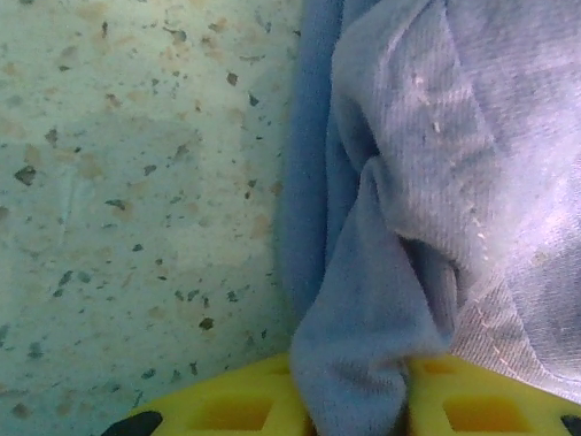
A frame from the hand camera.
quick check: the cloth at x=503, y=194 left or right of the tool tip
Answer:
right
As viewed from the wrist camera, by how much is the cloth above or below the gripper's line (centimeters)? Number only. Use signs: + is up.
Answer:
4.3
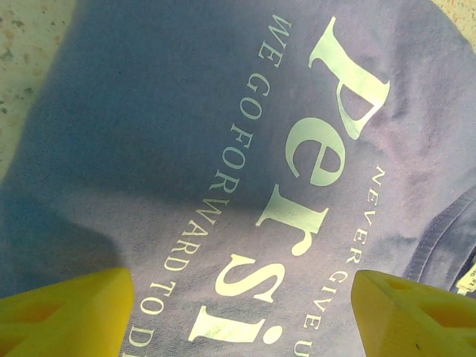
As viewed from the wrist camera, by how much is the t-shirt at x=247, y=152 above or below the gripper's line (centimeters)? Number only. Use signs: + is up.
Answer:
3.4
